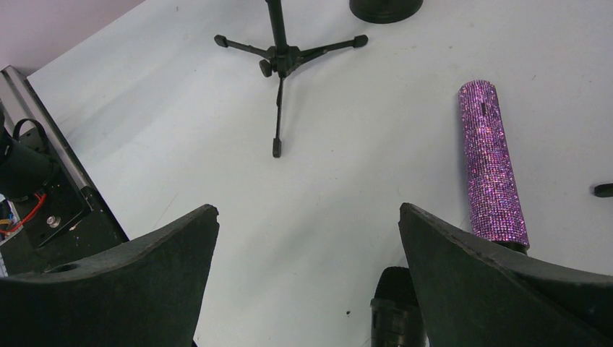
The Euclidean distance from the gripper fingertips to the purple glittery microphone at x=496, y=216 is 19.3 cm.
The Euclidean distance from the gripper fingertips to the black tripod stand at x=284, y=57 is 27.9 cm.
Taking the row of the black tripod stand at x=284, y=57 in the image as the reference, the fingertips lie below it.
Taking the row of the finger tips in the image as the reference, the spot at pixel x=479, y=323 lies below it.
